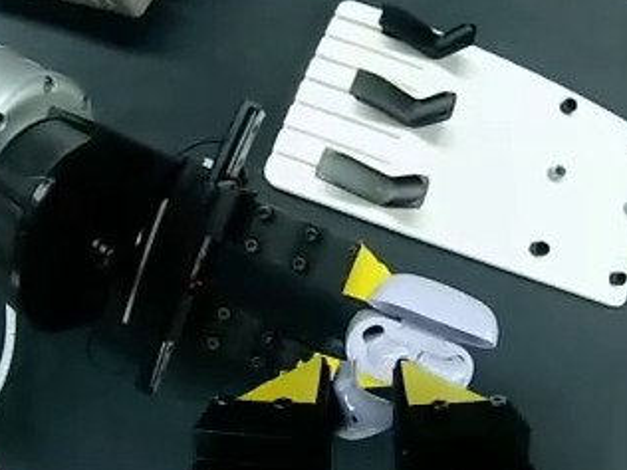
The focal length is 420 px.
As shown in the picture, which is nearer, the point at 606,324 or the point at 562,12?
the point at 606,324

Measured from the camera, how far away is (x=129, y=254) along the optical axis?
0.162 m

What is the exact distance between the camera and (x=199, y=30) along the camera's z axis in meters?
0.303

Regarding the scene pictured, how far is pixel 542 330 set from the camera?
0.275 metres

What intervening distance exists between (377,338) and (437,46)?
0.221 meters

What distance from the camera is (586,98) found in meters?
0.290

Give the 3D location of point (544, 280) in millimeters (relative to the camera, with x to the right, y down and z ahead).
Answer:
(167, 36, 271)

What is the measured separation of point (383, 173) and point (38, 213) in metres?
0.203

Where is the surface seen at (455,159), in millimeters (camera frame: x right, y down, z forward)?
(99, -53, 279)

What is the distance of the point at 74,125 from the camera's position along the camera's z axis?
12.2 centimetres

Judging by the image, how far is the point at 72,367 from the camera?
11.07 inches

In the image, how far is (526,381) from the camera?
272 mm

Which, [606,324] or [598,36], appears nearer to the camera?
[606,324]

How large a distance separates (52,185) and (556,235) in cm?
30.6

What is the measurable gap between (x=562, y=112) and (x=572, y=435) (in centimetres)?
26.7

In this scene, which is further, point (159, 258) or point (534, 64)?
point (534, 64)

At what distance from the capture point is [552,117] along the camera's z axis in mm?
280
